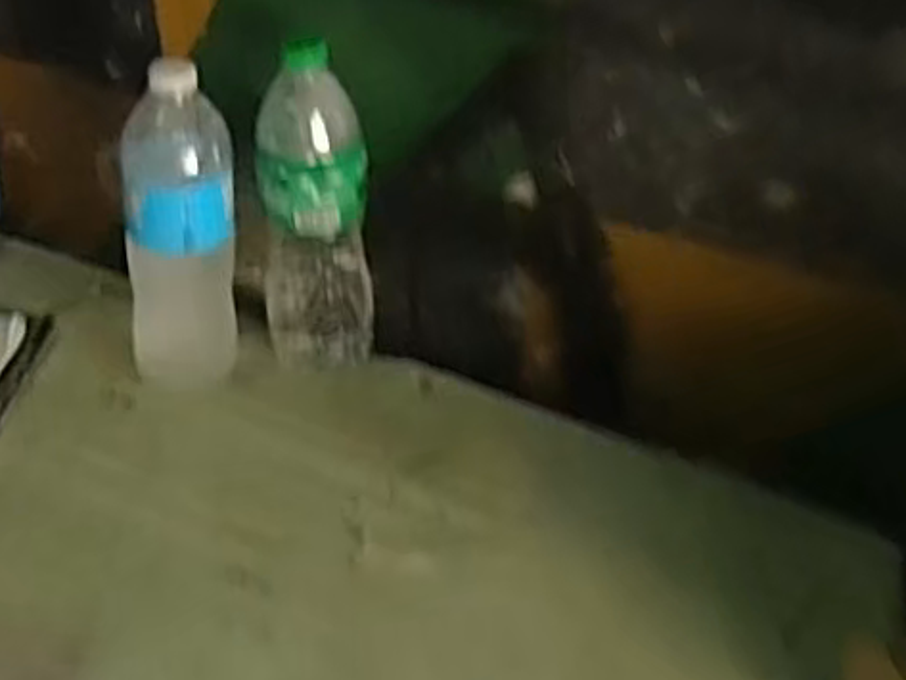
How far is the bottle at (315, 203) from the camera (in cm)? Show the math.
Opposite edges: (305, 39), (320, 366)
Actual span ≈ 23.9 cm
Apparent span = sqrt((320 - 305)^2 + (366 - 39)^2) = 327 px
Focal length ≈ 1200 px
Depth = focal length * actual span / apparent span = 1200 * 23.9 / 327 = 87.7 cm
